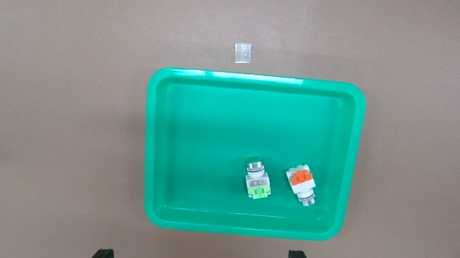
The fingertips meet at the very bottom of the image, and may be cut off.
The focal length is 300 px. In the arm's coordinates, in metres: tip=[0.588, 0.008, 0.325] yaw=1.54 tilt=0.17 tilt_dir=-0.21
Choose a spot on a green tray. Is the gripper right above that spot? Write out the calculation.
Green tray: at (211, 119)
Where the gripper would land: (220, 131)
Error right in the image ≈ -0.015 m
Error up in the image ≈ 0.020 m
Image right, in the arm's axes = (cos(yaw), sin(yaw)) = (cos(1.54), sin(1.54)) = (0.031, 1.000)
Image up, in the arm's axes = (-sin(yaw), cos(yaw)) = (-1.000, 0.031)
Move = error right · image right + error up · image up = -0.015 · (0.031, 1.000) + 0.020 · (-1.000, 0.031) = (-0.020, -0.014) m
Target = tip + move = (0.588, 0.008) + (-0.020, -0.014) = (0.568, -0.006) m
Length of the move = √((-0.020)² + (-0.014)²) = 0.024 m
Lined up (within 0.02 m)? 0.024 ≥ 0.02, so no
